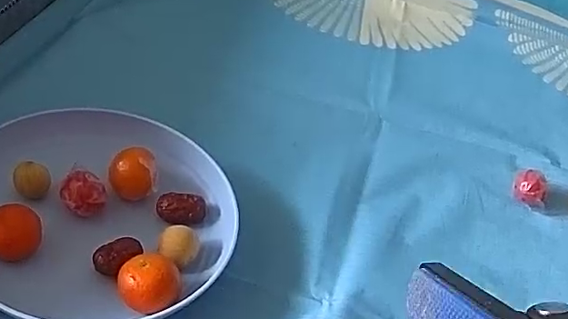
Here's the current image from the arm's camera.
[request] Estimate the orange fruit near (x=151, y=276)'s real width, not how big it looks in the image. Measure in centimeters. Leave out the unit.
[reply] 3.8
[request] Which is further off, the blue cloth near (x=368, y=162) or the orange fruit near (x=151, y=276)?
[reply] blue cloth
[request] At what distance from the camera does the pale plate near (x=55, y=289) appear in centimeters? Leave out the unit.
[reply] 40.6
